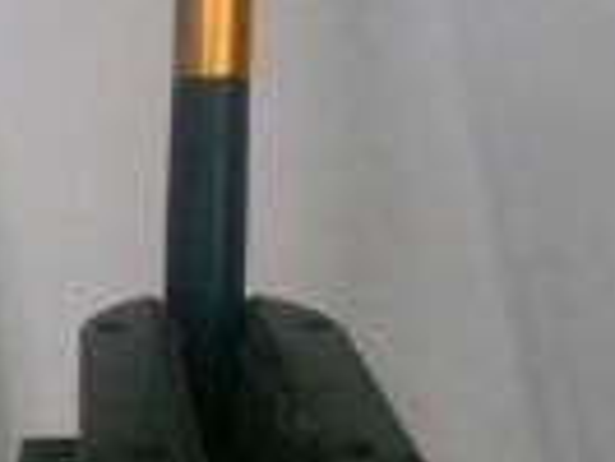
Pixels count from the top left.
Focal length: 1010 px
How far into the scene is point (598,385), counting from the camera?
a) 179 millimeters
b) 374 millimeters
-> a) 179 millimeters
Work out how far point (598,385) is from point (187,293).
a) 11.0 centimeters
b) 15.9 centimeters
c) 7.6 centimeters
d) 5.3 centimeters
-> a) 11.0 centimeters
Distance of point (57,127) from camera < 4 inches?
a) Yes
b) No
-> b) No
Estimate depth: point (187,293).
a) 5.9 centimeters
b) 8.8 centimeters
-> b) 8.8 centimeters
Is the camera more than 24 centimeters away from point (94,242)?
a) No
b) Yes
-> a) No
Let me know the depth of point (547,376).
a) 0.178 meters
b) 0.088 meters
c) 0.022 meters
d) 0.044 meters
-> a) 0.178 meters
